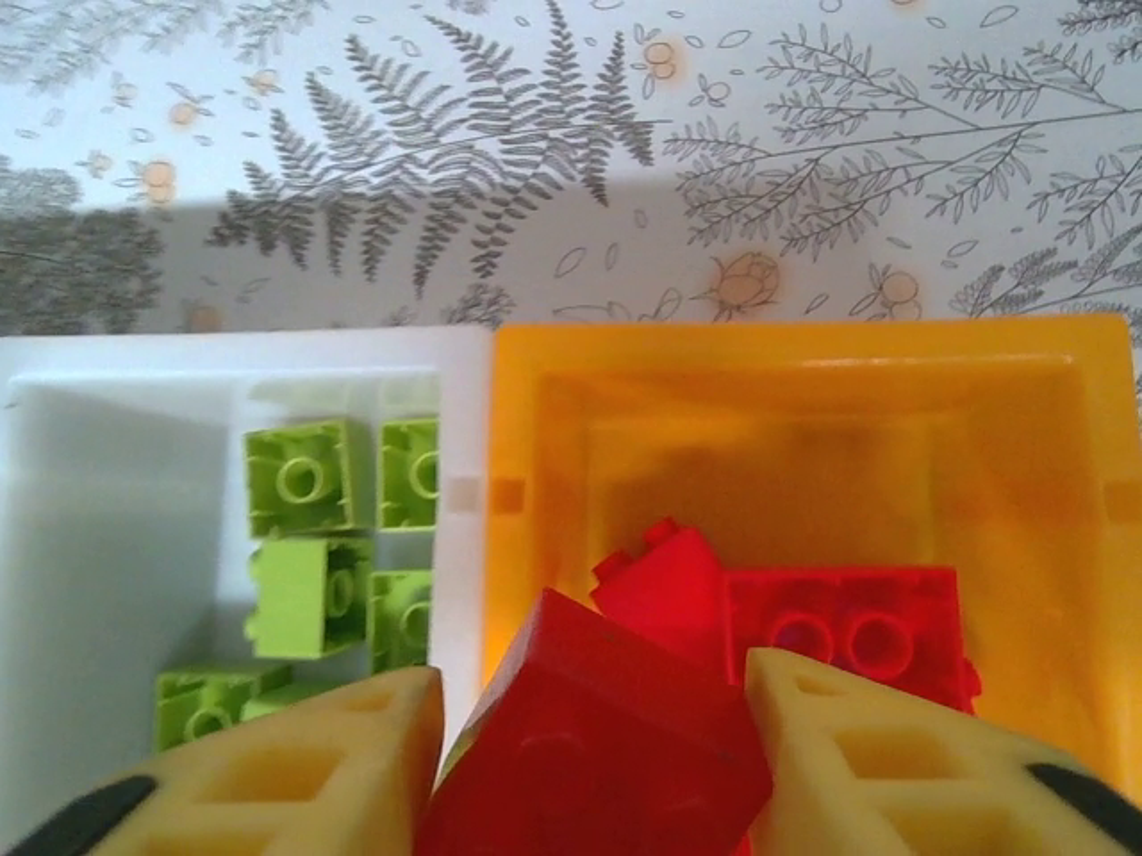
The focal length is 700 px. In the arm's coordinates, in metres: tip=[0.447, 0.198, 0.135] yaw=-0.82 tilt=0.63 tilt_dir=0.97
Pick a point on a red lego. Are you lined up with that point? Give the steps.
Red lego: pixel (607, 767)
Going straight down, the gripper lands at: (585, 692)
Gap right in the image ≈ 0.004 m
Gap up in the image ≈ -0.004 m
Image right, in the arm's axes = (cos(yaw), sin(yaw)) = (cos(-0.82), sin(-0.82)) = (0.682, -0.731)
Image up, in the arm's axes = (-sin(yaw), cos(yaw)) = (0.731, 0.682)
Move = gap right · image right + gap up · image up = 0.004 · (0.682, -0.731) + (-0.004) · (0.731, 0.682) = (0.000, -0.006) m
New position = tip + move = (0.447, 0.198) + (0.000, -0.006) = (0.447, 0.192) m
Length of the move = √(0.000² + (-0.006)²) = 0.006 m
Lined up (within 0.02 m)? 0.006 < 0.02, so yes
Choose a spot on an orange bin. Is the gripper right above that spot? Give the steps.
Orange bin: pixel (536, 464)
Going straight down, the gripper lands at: (585, 692)
Gap right in the image ≈ -0.015 m
Gap up in the image ≈ 0.036 m
Image right, in the arm's axes = (cos(yaw), sin(yaw)) = (cos(-0.82), sin(-0.82)) = (0.682, -0.731)
Image up, in the arm's axes = (-sin(yaw), cos(yaw)) = (0.731, 0.682)
Move = gap right · image right + gap up · image up = -0.015 · (0.682, -0.731) + 0.036 · (0.731, 0.682) = (0.016, 0.036) m
New position = tip + move = (0.447, 0.198) + (0.016, 0.036) = (0.463, 0.234) m
Length of the move = √(0.016² + 0.036²) = 0.039 m
Lined up (within 0.02 m)? 0.039 ≥ 0.02, so no
